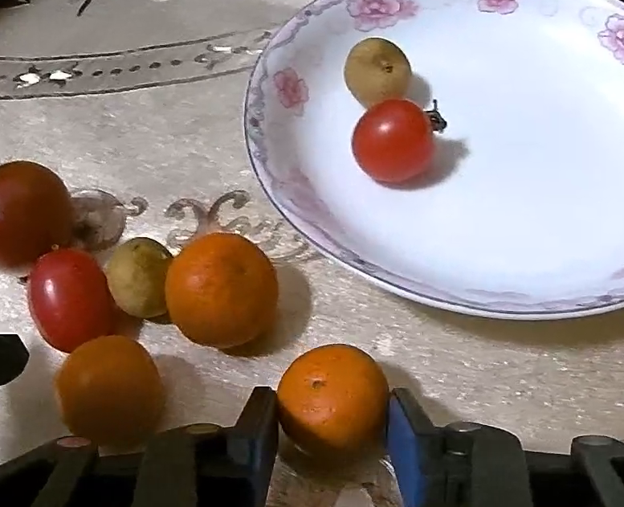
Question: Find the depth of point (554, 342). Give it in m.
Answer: 0.177

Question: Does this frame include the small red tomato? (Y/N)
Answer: Y

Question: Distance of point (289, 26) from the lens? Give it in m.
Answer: 0.227

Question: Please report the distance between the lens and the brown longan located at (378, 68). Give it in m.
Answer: 0.215

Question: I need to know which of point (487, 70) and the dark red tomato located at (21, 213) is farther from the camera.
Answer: point (487, 70)

